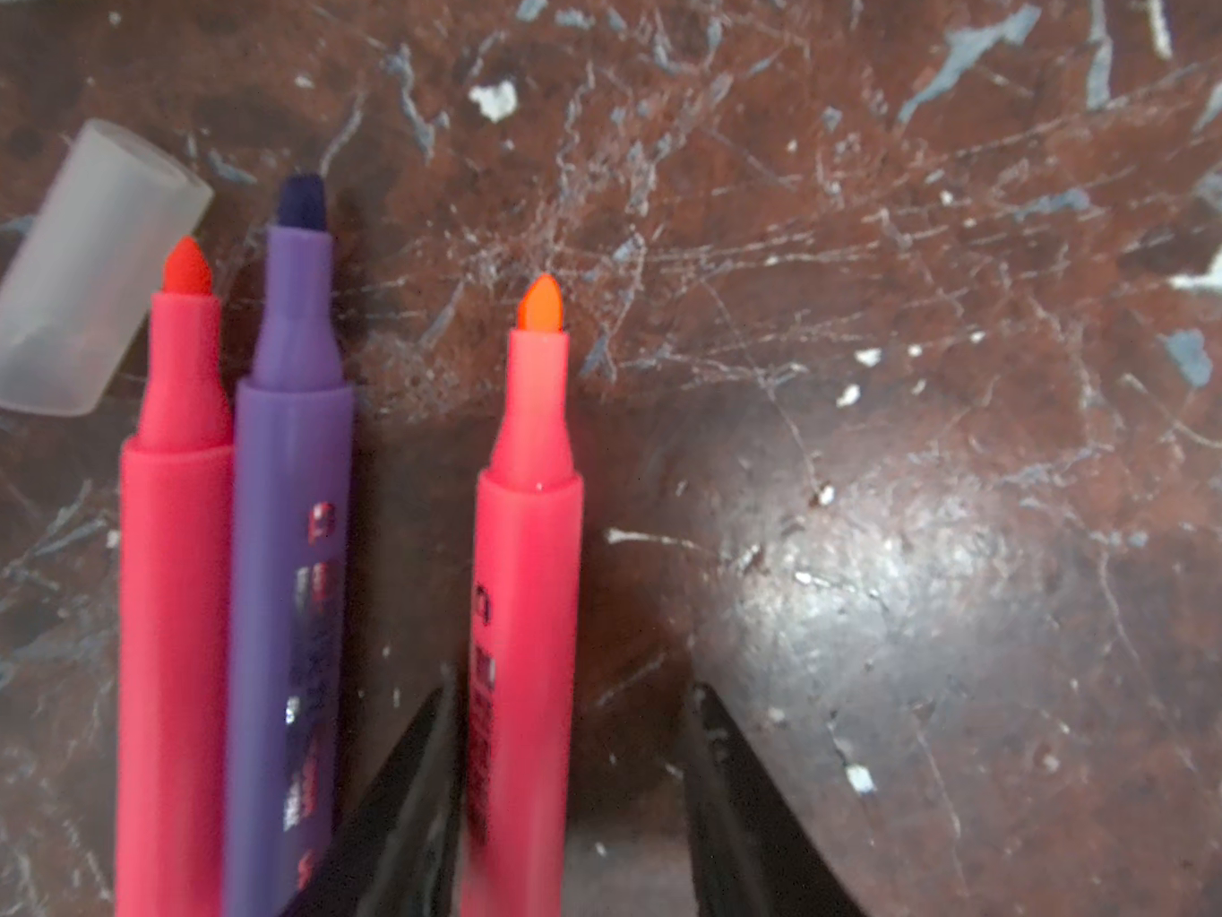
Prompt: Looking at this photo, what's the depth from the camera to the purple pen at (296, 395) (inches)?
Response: 3.1 inches

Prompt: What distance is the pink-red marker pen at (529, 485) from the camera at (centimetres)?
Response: 8.1 centimetres

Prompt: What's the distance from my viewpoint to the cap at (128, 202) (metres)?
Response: 0.077 metres

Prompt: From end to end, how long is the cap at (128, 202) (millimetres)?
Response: 37 millimetres

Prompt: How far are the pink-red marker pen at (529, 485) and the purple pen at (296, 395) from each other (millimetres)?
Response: 32 millimetres

